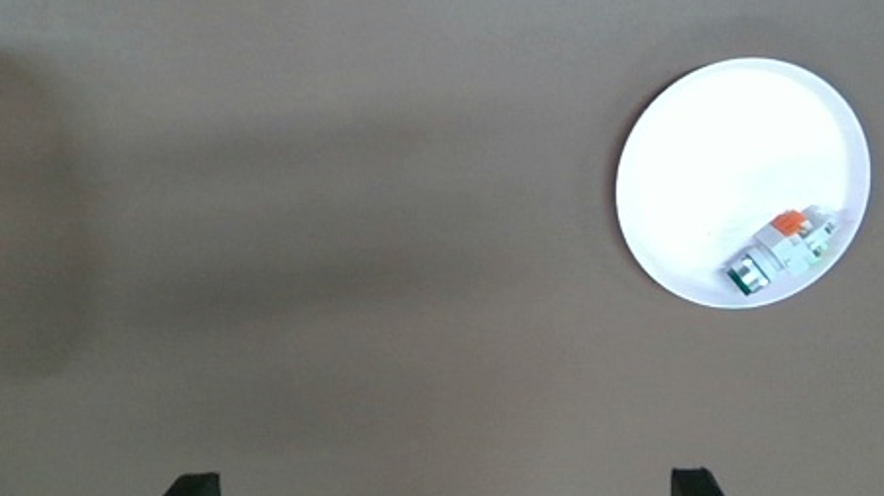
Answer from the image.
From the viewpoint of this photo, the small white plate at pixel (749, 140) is 0.55 m away.
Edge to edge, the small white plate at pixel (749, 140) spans 0.18 m.
